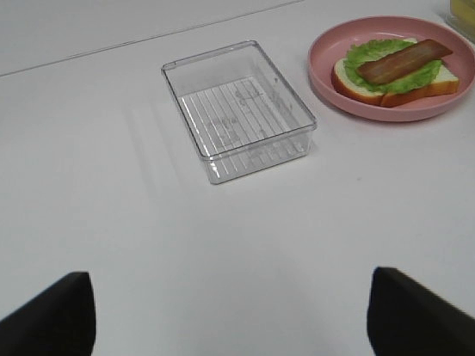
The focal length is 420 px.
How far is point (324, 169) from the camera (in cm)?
47.9
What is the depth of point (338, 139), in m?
0.509
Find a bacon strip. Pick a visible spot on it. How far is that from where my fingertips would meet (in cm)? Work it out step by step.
Where the fingertips would meet: pixel (229, 299), depth ≈ 12.1 cm
Bacon strip: pixel (397, 64), depth ≈ 54.0 cm
Forward = object depth - fingertip depth = 54.0 - 12.1 = 41.9 cm
Right of the fingertips ≈ 21.1 cm
Down from the fingertips ≈ -18.7 cm
Straight-line distance = √(forward² + right² + down²) = √(41.9² + 21.1² + (-18.7)²) = 50.5 cm
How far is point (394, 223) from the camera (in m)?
0.425
